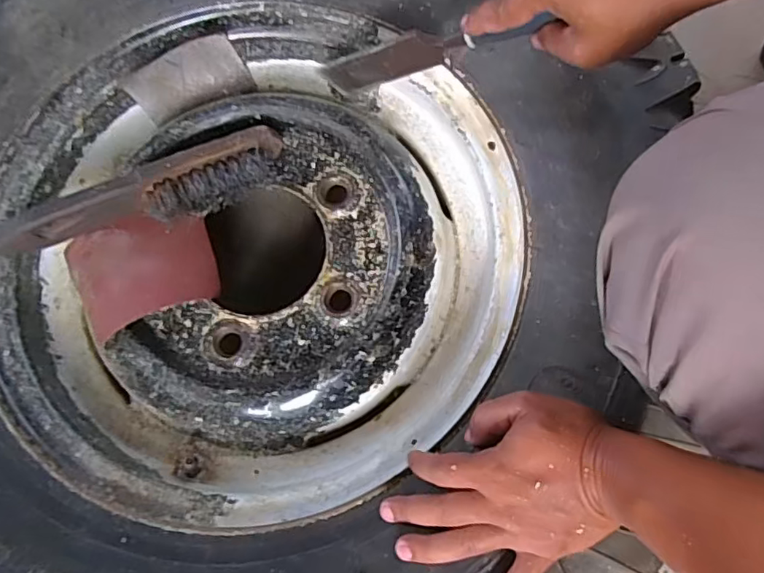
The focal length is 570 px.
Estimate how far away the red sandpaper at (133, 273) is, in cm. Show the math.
Edge pixels: (78, 295), (211, 246)
True span ≈ 11.6 cm
Apparent span = √((211 − 78)² + (295 − 246)²) = 142 px
Depth = focal length × true span / apparent span = 570 × 11.6 / 142 = 46.6 cm
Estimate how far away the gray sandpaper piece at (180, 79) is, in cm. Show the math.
Edge pixels: (132, 98), (241, 58)
True span ≈ 10.5 cm
Apparent span = √((241 − 132)² + (98 − 58)²) = 116 px
Depth = focal length × true span / apparent span = 570 × 10.5 / 116 = 51.6 cm
